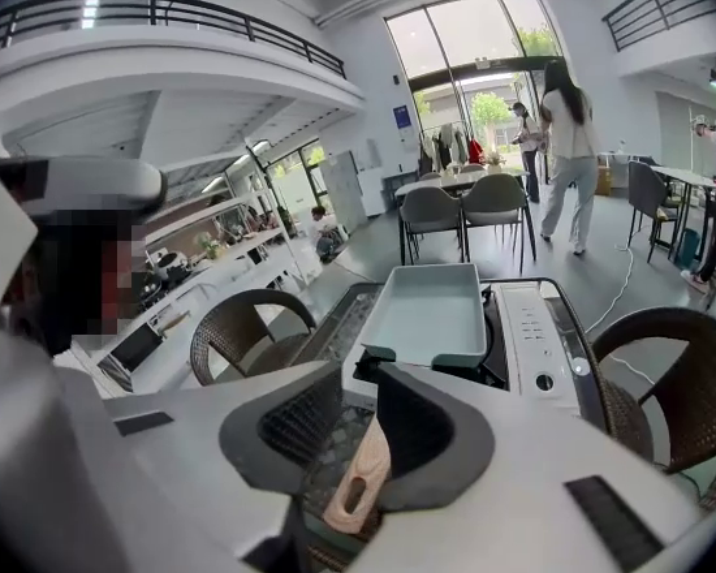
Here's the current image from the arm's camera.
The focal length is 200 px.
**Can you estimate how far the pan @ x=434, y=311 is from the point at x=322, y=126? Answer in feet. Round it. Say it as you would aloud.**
eighteen feet

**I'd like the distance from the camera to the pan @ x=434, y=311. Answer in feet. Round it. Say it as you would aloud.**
one foot

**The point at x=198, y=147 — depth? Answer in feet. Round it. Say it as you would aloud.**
nine feet

